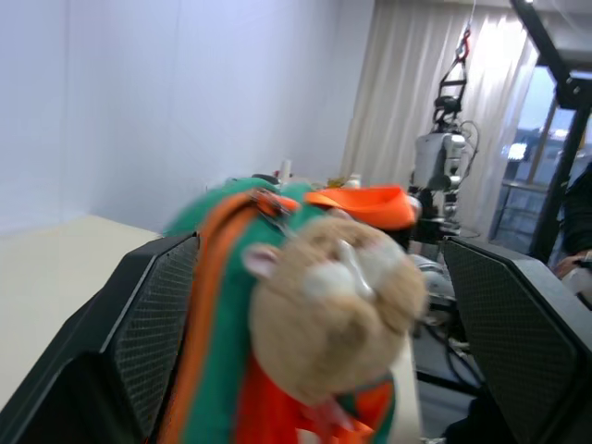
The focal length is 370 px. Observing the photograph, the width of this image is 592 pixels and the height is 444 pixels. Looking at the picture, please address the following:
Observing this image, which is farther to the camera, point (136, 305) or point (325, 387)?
point (325, 387)

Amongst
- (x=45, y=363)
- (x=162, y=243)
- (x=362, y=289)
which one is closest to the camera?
(x=45, y=363)

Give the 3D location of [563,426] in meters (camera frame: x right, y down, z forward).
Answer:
(0.047, 0.036, 0.064)

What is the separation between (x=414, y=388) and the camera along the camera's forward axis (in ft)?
1.444

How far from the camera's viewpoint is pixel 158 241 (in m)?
0.090

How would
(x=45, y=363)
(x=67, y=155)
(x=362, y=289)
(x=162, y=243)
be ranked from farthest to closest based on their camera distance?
(x=67, y=155), (x=362, y=289), (x=162, y=243), (x=45, y=363)

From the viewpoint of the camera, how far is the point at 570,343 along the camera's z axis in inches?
2.38

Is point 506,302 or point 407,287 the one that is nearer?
point 506,302

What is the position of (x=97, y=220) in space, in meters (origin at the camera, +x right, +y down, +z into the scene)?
(-0.439, -0.007, 0.801)

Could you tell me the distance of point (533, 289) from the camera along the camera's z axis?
0.069 metres

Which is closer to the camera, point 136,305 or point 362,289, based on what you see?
point 136,305

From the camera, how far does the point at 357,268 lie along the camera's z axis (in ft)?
0.491

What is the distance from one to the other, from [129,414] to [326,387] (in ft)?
0.319

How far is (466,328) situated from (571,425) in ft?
0.104

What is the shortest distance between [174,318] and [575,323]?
0.261 ft

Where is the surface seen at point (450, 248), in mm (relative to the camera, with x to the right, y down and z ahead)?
(45, 7, 107)

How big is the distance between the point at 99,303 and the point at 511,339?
8.0 centimetres

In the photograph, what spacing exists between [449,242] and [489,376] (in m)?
0.040

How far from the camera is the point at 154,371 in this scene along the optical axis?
0.240 feet

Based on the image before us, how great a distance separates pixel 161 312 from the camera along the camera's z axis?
0.076m

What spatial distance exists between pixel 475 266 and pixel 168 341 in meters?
0.074

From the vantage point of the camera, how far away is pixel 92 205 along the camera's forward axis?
0.859 m

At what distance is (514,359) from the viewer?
7.2 cm
